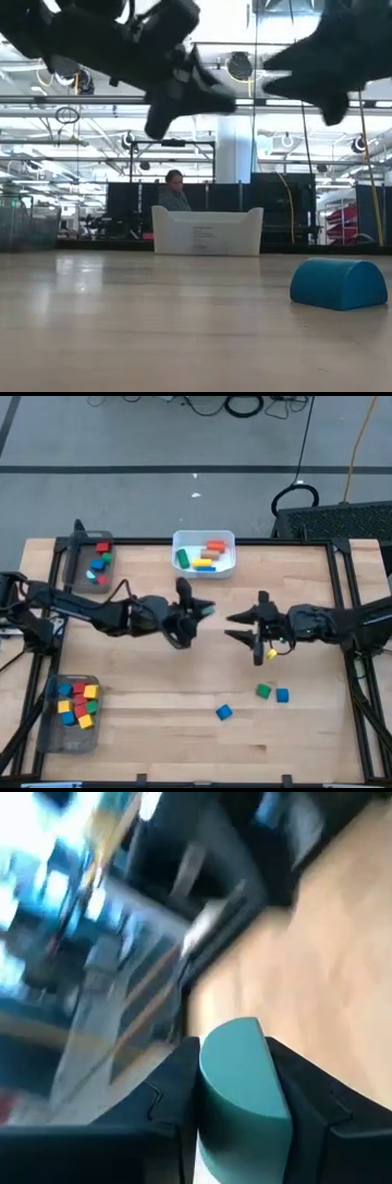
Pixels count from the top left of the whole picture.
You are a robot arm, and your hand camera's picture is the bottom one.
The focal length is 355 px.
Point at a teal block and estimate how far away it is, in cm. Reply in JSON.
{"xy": [233, 1077], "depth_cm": 8.1}
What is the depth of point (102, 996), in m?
4.232
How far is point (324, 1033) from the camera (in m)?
0.336
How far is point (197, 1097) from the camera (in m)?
0.076
